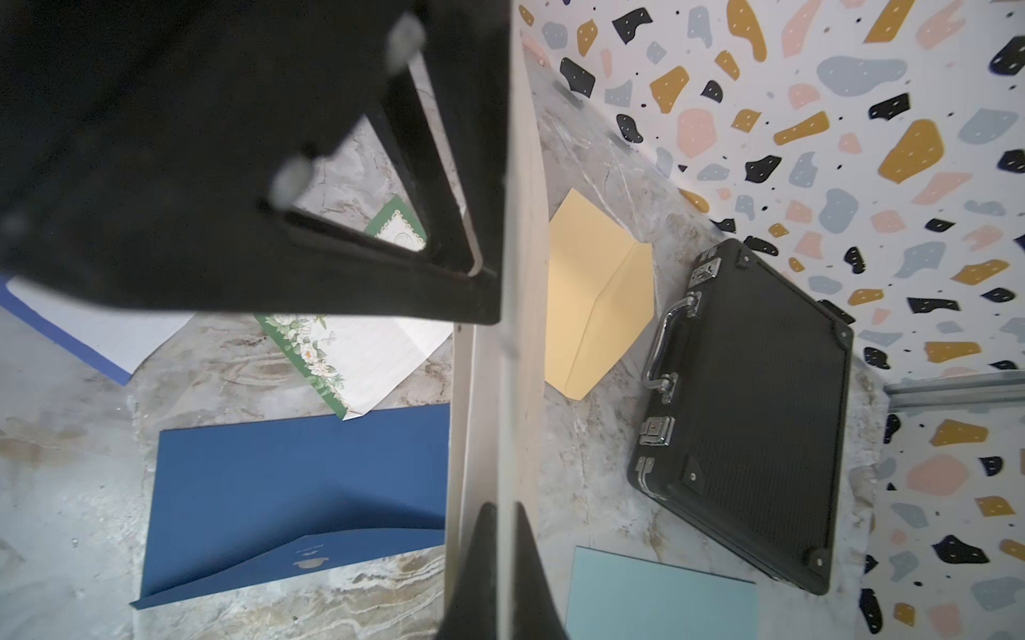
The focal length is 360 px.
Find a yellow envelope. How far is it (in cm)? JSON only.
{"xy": [599, 263], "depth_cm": 43.6}
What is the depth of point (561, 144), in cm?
47.1
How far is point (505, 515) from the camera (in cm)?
8.5
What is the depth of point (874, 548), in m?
0.472
